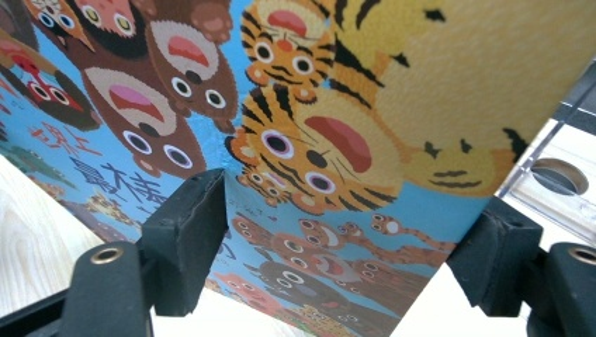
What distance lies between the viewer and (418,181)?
2.52 inches

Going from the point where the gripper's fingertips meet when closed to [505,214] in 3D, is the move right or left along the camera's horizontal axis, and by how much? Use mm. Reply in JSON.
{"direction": "right", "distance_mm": 40}

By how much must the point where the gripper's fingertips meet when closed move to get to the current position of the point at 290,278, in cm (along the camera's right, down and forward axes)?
(-1.3, 5.0, 4.3)

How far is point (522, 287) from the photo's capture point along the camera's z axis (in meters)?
0.070

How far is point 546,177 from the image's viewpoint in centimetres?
30.8

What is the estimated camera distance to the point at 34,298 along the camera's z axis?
27.7 cm

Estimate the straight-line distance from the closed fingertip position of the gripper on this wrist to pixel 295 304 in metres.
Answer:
0.103

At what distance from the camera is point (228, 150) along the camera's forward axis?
83 mm

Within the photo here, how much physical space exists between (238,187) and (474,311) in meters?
0.243

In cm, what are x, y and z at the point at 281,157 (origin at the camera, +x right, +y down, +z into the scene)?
(-0.4, -0.3, 7.6)

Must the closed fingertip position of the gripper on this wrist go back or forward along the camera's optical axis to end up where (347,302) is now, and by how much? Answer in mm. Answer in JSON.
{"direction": "forward", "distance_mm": 34}

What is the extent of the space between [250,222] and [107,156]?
0.237 ft

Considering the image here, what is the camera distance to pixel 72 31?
0.248 feet

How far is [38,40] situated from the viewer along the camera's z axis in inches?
3.60

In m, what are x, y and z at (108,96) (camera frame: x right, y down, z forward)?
(-0.054, -0.021, 0.087)

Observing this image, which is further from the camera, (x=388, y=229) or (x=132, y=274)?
(x=388, y=229)

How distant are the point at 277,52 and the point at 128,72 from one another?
3.9 cm

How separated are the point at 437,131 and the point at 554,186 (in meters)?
0.340

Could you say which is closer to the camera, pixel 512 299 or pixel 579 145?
pixel 512 299

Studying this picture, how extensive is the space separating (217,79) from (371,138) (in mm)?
45

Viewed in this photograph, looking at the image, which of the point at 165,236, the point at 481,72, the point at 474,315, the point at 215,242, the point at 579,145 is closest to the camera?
the point at 481,72

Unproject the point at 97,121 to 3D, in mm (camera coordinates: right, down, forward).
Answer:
(-72, -17, 109)

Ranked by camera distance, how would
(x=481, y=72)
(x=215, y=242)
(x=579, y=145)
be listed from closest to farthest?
(x=481, y=72), (x=215, y=242), (x=579, y=145)

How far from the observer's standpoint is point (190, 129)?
0.083 m

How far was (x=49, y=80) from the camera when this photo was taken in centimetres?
9.6

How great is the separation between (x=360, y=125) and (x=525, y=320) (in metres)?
0.270

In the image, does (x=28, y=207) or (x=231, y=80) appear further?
(x=28, y=207)
